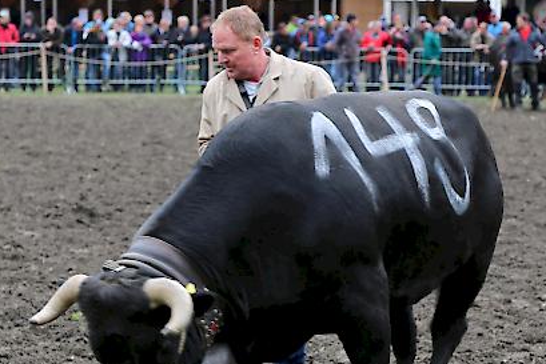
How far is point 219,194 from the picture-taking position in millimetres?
4697

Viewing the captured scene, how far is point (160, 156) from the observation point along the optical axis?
48.7ft

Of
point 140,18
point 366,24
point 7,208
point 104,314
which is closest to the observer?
point 104,314

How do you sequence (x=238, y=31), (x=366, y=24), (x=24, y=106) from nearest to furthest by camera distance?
(x=238, y=31), (x=24, y=106), (x=366, y=24)

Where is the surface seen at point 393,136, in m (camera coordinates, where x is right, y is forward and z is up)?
(0.53, 5.34, 0.20)

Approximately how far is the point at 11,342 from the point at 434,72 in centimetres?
1992

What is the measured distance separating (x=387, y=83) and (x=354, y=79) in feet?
2.37

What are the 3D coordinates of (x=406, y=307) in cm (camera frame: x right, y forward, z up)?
(63, 573, -59)

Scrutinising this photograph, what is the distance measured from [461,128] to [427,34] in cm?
2076

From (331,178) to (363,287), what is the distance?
454 mm

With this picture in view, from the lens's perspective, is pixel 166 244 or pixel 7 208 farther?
pixel 7 208

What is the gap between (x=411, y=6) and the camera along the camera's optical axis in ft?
115

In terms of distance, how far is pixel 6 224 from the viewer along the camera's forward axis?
34.1 ft

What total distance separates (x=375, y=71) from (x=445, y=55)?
5.08 feet

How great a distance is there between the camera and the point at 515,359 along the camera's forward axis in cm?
678

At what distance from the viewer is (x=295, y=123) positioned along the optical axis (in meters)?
4.98

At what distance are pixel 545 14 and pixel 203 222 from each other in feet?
99.3

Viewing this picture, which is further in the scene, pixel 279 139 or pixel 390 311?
pixel 390 311

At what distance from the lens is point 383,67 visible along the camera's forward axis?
84.8 ft

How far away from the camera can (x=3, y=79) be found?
26326 millimetres

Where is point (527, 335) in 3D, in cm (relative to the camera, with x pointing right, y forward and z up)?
(151, 723, -91)

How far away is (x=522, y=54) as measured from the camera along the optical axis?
23.3 meters

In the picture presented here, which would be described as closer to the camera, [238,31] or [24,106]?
[238,31]
